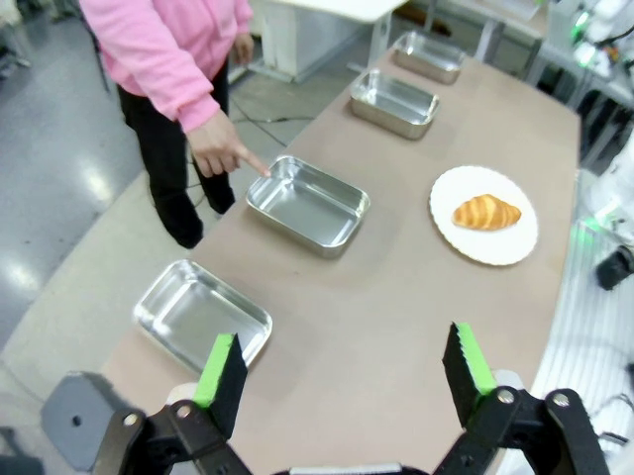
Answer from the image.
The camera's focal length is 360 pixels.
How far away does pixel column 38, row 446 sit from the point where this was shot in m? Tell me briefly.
1.078 meters from the camera.
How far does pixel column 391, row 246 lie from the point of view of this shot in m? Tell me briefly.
About 0.600 meters.
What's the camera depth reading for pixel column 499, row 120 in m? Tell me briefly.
Depth: 0.791 meters.
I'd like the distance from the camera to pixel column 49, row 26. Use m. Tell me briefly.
3.049 meters from the camera.
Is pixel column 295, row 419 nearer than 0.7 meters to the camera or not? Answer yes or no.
Yes.
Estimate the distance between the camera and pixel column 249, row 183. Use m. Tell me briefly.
Around 1.774 meters.
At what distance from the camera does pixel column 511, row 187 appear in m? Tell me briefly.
0.658 meters from the camera.
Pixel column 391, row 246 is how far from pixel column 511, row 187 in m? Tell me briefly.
About 0.304 meters, straight-line.
